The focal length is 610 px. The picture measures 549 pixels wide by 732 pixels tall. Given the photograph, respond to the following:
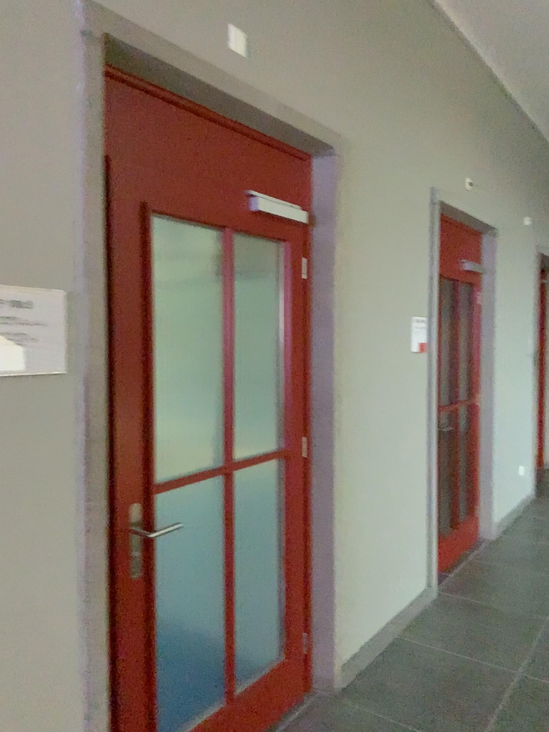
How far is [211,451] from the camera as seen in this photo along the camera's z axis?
2.16 m

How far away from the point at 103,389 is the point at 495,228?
3.89 m

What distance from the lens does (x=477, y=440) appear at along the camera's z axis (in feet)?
15.2

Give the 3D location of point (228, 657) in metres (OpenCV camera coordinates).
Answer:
(-0.16, 1.11, 2.25)

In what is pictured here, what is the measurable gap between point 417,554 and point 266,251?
80.6 inches

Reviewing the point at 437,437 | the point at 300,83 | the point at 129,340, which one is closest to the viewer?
the point at 129,340

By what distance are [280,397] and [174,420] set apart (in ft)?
2.57

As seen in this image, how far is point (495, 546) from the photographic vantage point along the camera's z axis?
455 centimetres

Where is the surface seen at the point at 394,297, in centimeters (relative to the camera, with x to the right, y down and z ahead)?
(65, -33, 326)

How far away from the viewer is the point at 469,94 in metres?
4.19

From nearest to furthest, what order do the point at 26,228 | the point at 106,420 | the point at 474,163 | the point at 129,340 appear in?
the point at 26,228, the point at 106,420, the point at 129,340, the point at 474,163

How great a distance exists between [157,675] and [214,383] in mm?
970

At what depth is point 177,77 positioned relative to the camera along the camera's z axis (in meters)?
1.87

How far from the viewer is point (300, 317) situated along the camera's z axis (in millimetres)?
2686

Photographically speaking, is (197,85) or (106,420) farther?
(197,85)

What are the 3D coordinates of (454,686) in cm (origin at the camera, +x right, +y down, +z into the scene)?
(82, 148, 275)

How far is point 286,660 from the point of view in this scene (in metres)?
2.63

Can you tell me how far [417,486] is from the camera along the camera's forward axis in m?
3.54

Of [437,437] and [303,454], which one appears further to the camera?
[437,437]

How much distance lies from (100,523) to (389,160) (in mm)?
2356

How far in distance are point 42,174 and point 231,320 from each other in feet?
2.90

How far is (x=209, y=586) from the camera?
85.7 inches

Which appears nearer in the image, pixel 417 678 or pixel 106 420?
pixel 106 420
